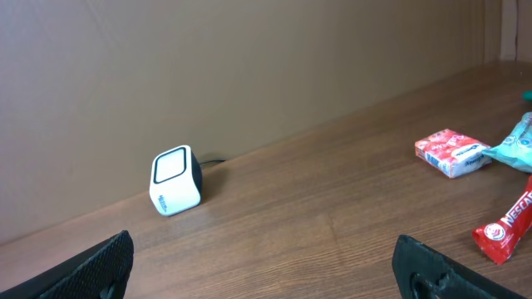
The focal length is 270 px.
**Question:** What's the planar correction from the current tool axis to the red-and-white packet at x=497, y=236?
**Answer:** right by 21.0 cm and down by 10.0 cm

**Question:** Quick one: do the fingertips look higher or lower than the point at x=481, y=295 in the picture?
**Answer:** higher

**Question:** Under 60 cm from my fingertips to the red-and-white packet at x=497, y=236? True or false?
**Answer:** true

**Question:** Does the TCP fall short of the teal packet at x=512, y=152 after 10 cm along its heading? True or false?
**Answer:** true

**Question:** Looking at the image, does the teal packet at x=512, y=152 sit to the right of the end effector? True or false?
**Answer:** true

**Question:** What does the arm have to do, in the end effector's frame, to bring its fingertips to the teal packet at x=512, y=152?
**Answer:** right by 27.4 cm, down by 5.5 cm and forward by 19.7 cm

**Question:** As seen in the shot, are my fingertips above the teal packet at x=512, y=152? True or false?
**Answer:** false

